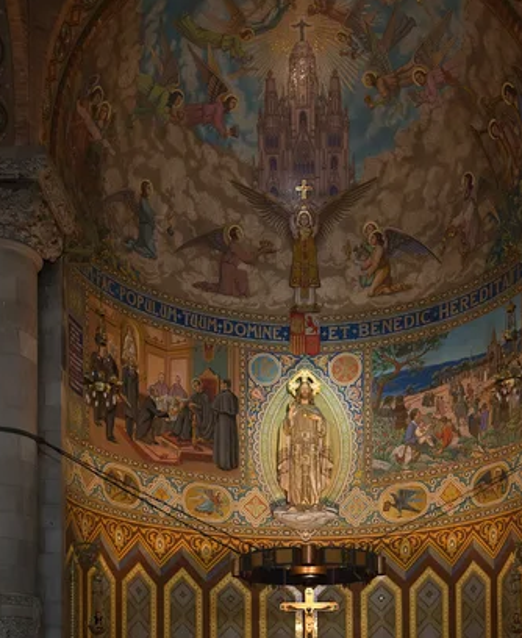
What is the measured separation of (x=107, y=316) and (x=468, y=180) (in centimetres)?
630

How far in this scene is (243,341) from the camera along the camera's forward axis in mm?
27768

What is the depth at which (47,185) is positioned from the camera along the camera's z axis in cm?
2202

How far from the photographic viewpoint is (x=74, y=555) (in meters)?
23.1

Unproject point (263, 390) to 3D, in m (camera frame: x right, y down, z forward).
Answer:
(0.04, 1.21, 27.79)

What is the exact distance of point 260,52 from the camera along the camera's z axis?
88.8 ft

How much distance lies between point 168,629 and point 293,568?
12.1ft

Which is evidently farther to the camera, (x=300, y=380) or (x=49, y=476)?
(x=300, y=380)

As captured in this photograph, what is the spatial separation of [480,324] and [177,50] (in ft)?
21.6

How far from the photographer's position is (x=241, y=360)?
27.7 meters

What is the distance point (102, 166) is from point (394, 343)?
5.76 metres

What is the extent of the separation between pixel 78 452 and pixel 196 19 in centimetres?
728

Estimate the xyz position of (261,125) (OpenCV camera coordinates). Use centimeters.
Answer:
(1, -327, 2772)

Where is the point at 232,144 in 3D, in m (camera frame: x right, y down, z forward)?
(-0.49, -2.94, 27.67)

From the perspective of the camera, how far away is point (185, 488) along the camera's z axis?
26.5 m

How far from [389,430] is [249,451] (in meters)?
2.40

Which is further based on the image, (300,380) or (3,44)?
(300,380)

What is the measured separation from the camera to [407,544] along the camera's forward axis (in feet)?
86.5

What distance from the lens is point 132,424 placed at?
85.7ft

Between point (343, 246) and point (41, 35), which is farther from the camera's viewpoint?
point (343, 246)

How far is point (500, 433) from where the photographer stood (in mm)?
25357
